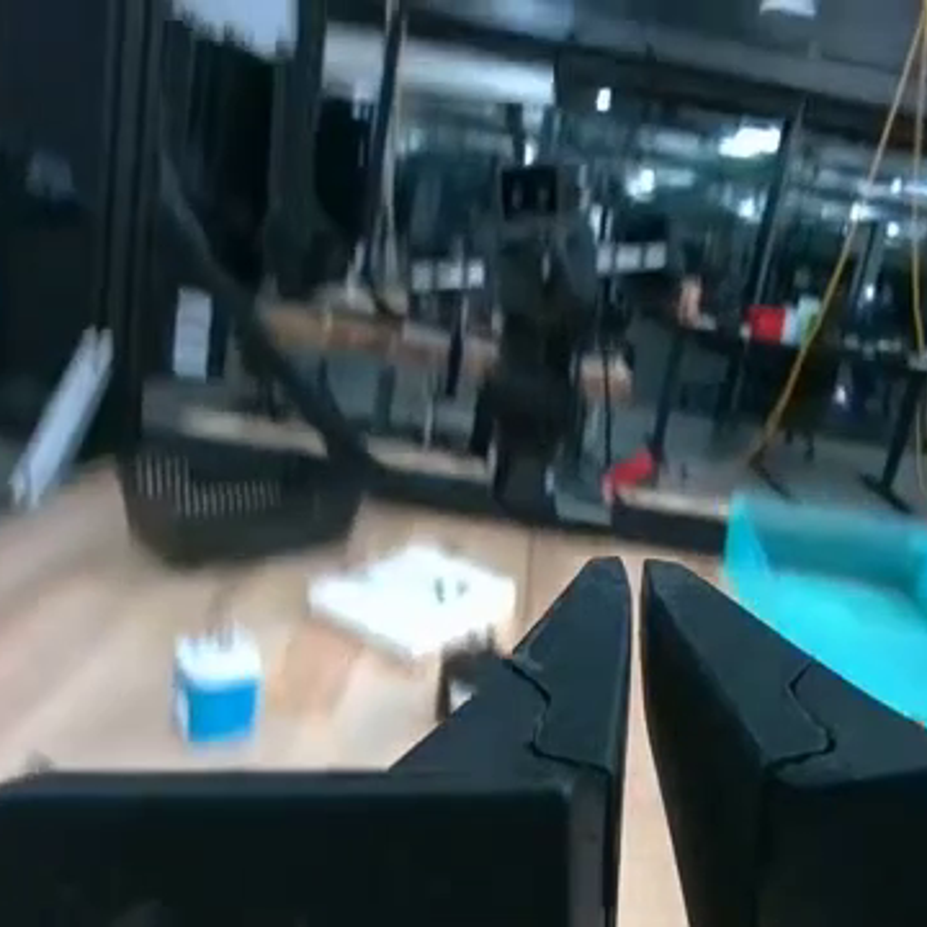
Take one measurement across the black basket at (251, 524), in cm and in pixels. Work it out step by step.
True size: about 15.9 cm
Edge pixels: (124, 500), (359, 500)
Size in pixels = 359 - 124 = 235 px
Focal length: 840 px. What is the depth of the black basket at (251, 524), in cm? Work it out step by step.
Depth = focal length * true size / size in pixels = 840 * 15.9 / 235 = 56.8 cm
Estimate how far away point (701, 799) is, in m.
0.081
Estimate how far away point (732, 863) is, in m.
0.072
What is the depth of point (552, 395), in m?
0.722
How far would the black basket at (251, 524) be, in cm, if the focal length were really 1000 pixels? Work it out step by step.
Depth = focal length * true size / size in pixels = 1000 * 15.9 / 235 = 67.7 cm
